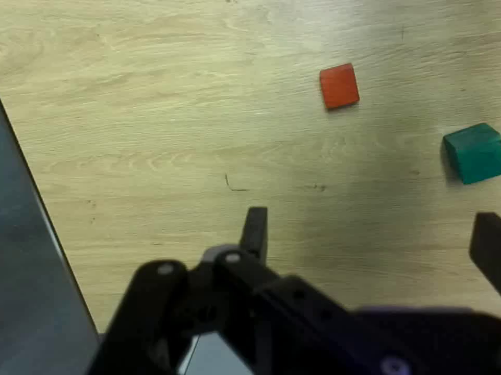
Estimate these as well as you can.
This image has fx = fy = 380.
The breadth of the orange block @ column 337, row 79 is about 0.038 m.
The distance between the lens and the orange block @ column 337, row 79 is 0.426 m.
